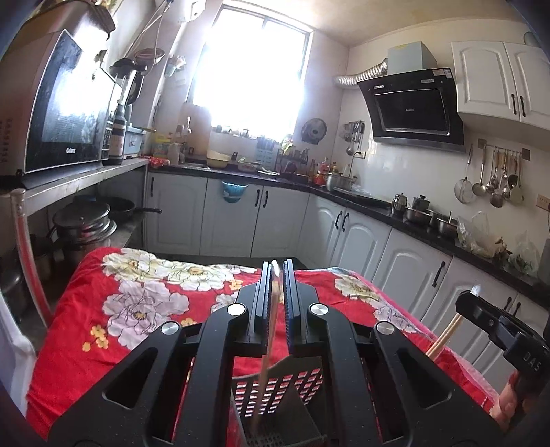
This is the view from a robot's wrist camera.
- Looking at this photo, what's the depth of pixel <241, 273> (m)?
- roughly 0.51 meters
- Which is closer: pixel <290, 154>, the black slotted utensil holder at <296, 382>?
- the black slotted utensil holder at <296, 382>
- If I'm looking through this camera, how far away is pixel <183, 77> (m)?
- roughly 1.49 meters
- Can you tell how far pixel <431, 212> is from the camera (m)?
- roughly 1.06 meters
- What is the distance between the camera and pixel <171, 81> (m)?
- roughly 1.44 meters
